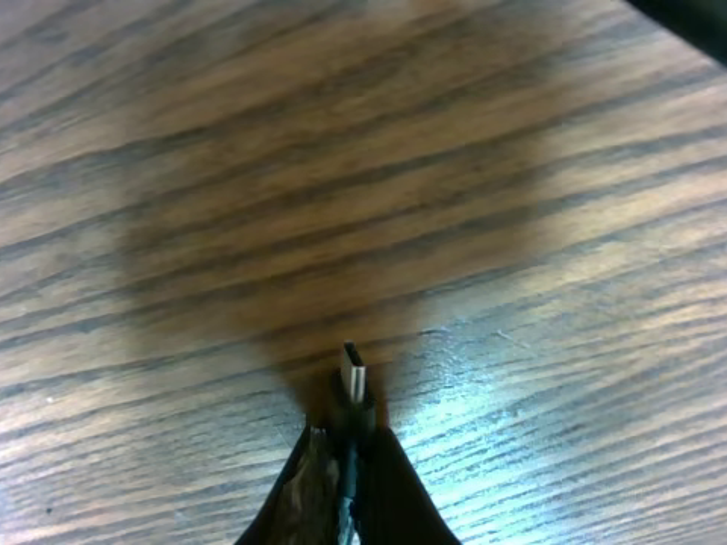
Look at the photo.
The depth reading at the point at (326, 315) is 9 centimeters.
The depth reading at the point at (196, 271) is 8 centimeters.
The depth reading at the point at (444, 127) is 7 centimeters.
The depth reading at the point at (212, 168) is 7 centimeters.
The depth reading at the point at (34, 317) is 8 centimeters.
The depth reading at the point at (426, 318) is 9 centimeters.
